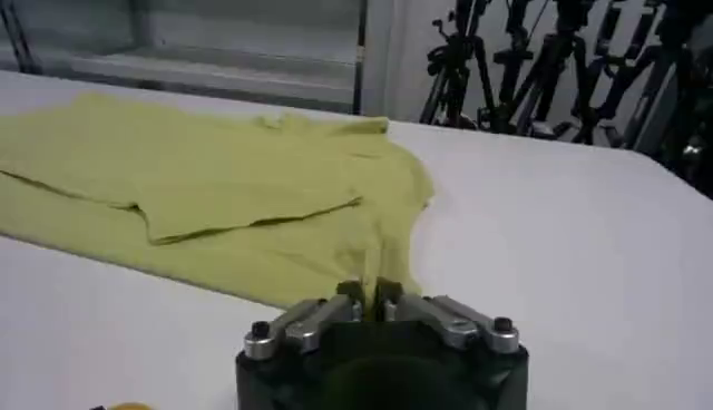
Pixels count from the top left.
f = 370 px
Query: Does point (325, 33) lie beyond 20 inches of the camera? Reply YES or NO.
Result: YES
Query: I'm trying to figure out if point (93, 35) or point (514, 167) is closer to the camera. Which?
Result: Point (514, 167)
Query: Compare the depth of point (388, 192) and point (270, 211); which is closer to the camera?
Result: Point (270, 211)
Query: what is distance of point (50, 96) to the camera
Result: 21.7 inches
Query: I'd like the distance from the camera to point (7, 177).
Result: 12.9 inches
